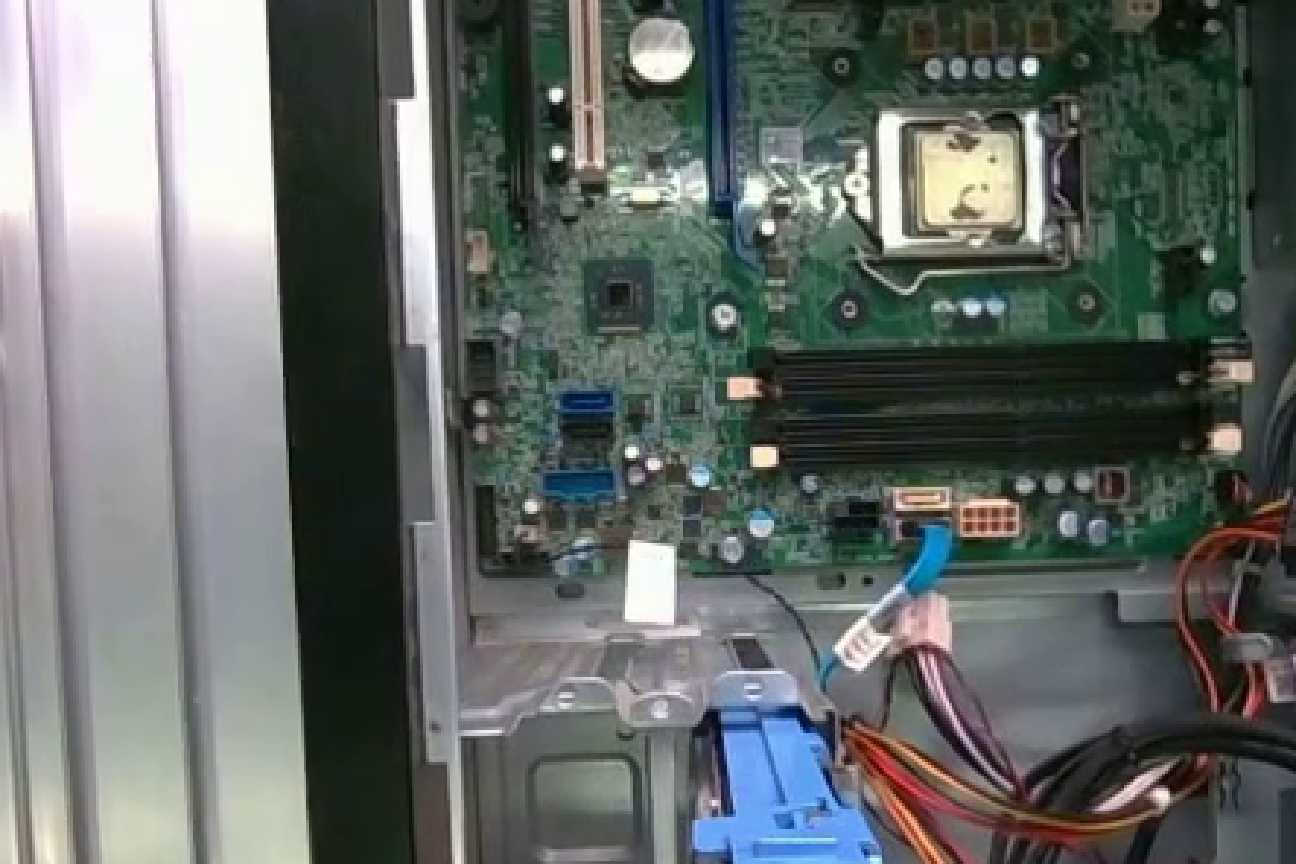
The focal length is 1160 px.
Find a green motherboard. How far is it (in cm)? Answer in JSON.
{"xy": [850, 167], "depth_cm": 36.4}
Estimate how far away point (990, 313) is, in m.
0.362
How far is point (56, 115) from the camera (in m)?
0.373
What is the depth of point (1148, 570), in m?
0.382
